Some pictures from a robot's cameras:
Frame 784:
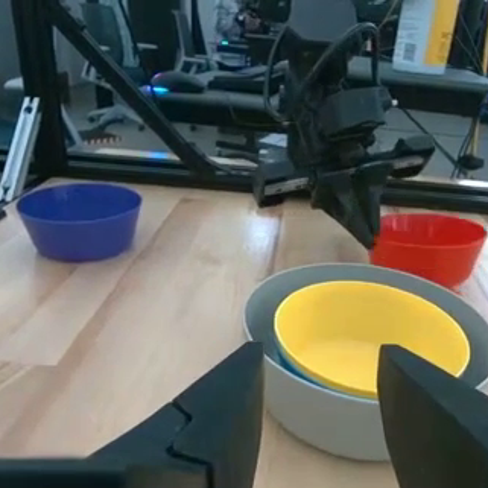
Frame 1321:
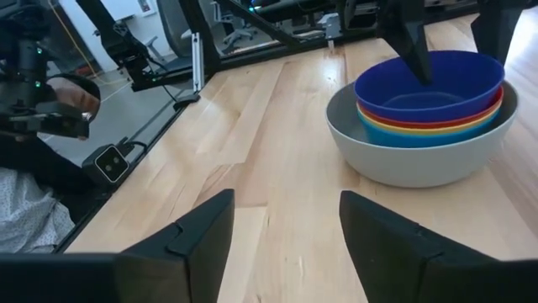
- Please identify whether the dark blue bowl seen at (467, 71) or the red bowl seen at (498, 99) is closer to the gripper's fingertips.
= red bowl
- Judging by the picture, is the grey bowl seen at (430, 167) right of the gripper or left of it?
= right
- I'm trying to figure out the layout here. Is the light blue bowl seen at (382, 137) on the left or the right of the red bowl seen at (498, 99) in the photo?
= left
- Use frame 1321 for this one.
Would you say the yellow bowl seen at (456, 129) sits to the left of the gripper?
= No
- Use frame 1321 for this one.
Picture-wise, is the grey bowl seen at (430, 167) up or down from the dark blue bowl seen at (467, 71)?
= down
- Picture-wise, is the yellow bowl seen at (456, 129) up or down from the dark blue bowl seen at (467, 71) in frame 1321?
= down
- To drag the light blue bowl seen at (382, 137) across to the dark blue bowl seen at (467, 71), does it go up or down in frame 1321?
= up
